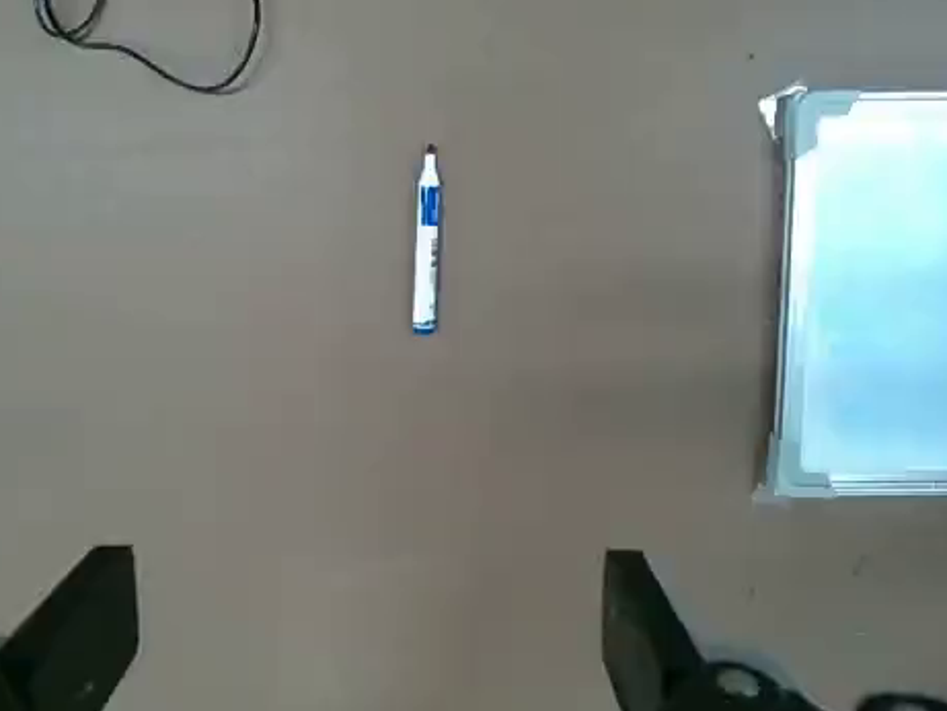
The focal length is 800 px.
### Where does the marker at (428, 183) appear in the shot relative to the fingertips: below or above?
The marker at (428, 183) appears above the fingertips in the shot.

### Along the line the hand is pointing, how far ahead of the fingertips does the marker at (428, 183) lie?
It's 17.2 in.

